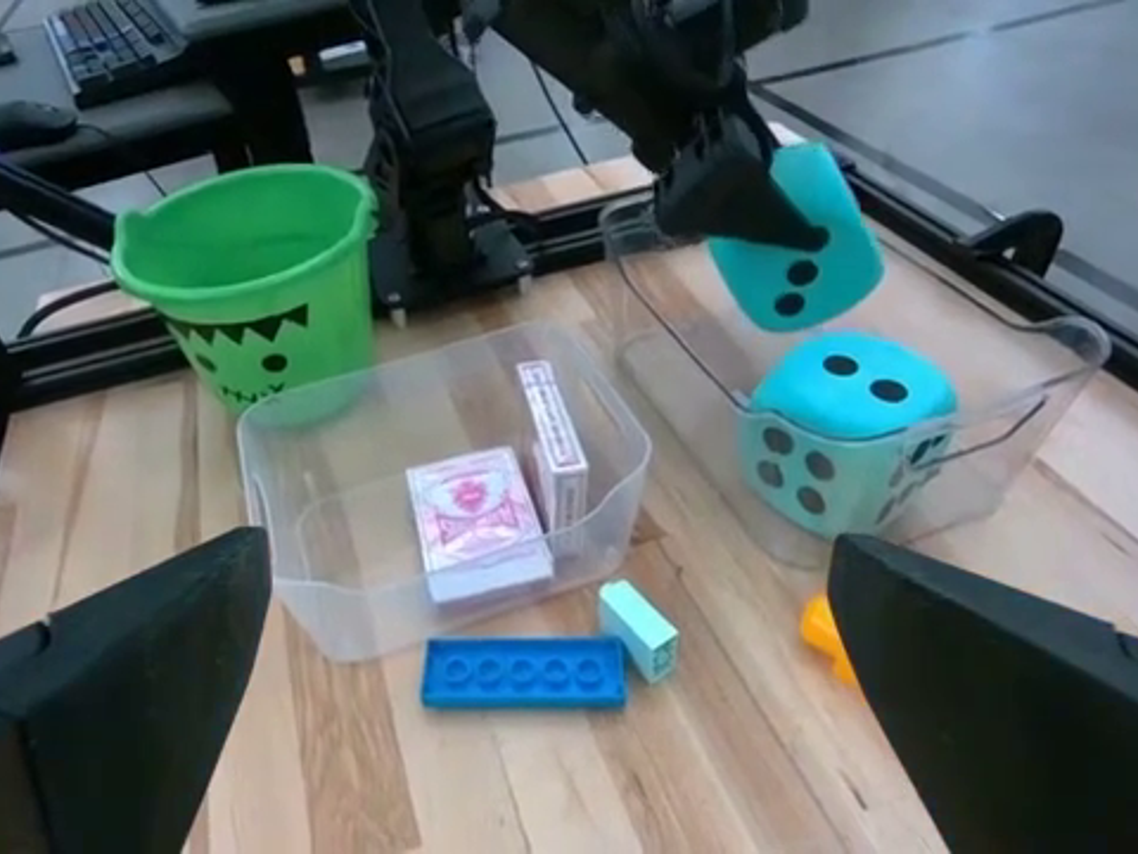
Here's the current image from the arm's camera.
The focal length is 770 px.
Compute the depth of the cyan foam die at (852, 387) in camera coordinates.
15.3 inches

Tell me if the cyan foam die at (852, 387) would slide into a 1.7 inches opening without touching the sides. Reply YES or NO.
NO

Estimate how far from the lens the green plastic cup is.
22.2 inches

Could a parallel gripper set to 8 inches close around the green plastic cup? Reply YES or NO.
YES

